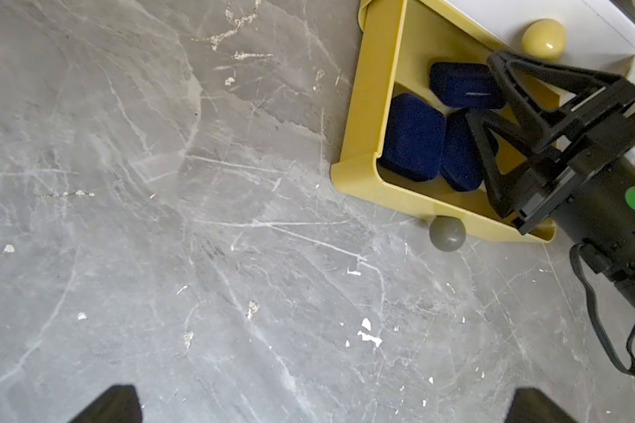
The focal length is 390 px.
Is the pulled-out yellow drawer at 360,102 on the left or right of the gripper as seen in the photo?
Right
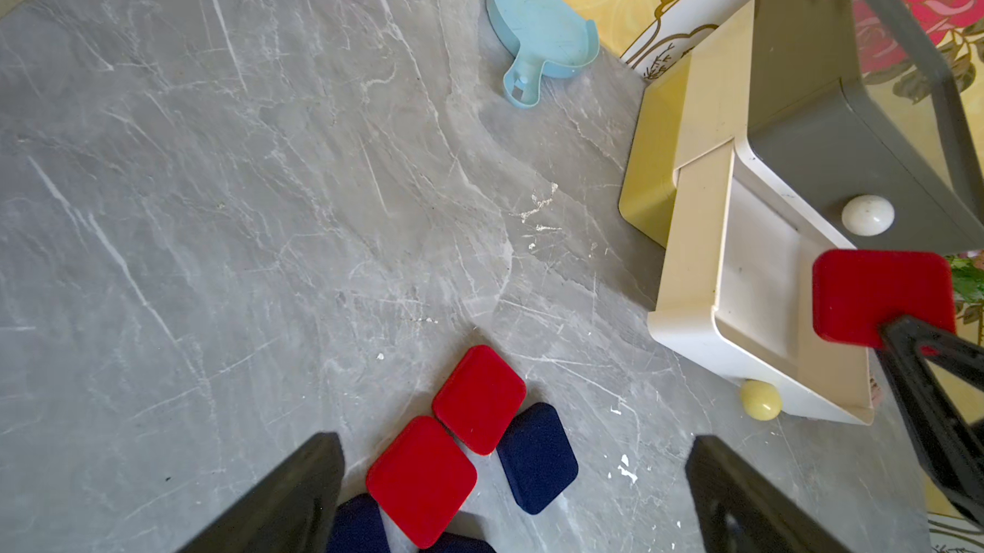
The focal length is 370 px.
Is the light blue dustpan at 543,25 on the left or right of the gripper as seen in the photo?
Right
